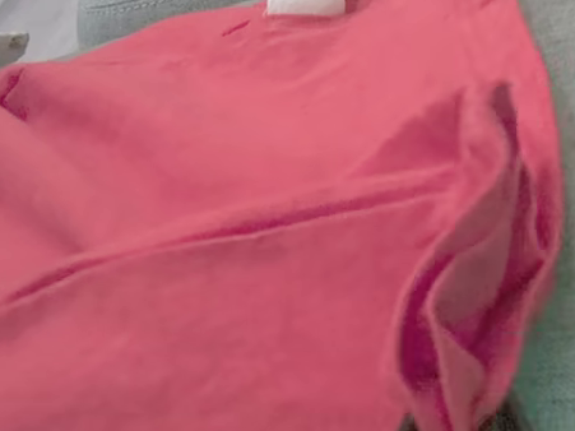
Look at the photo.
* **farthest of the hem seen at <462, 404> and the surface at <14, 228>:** the surface at <14, 228>
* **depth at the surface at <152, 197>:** 17.3 cm
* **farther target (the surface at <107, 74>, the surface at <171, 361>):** the surface at <107, 74>
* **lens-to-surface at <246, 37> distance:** 22.5 cm
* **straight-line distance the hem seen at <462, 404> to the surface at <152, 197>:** 11.2 cm
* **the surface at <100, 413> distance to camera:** 11.5 cm
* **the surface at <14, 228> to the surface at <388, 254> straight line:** 11.9 cm
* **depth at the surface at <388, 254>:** 10.8 cm
